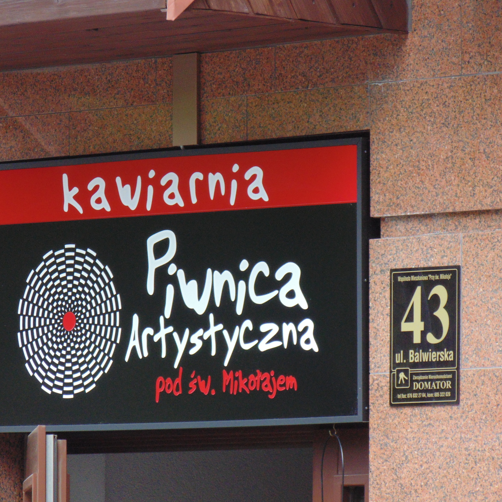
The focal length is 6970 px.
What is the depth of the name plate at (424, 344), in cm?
1560.0
